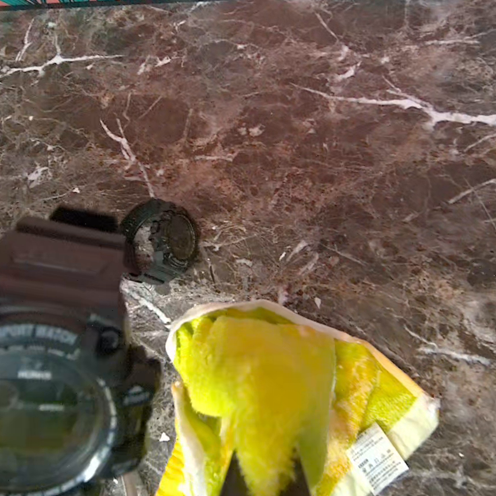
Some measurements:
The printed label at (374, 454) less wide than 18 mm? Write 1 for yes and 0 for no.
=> 0
